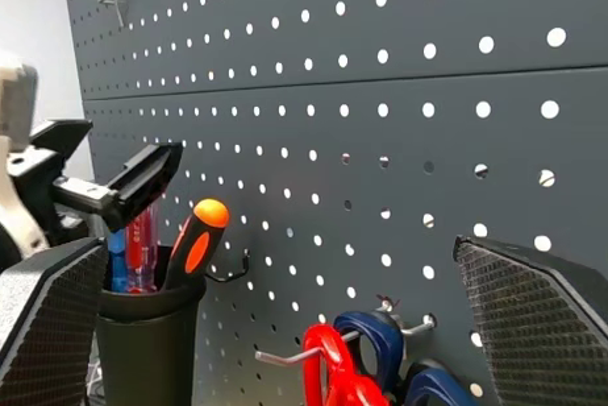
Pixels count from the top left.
**Question:** Is the red-handled screwdriver at (203,228) more than 1cm wide, edge to edge? Yes or no?
**Answer:** yes

**Question:** How do the metal hook at (428,323) and the red-handled screwdriver at (203,228) compare, which is closer to the camera?
**Answer:** the metal hook

**Question:** How long is the red-handled screwdriver at (203,228) in actual size (centimetres)? No need to be exact.
**Answer:** about 6cm

**Question:** What is the true 3D distance from the metal hook at (428,323) to the red-handled screwdriver at (203,228) (centimetres)? No need to be exact.
**Answer:** about 14cm

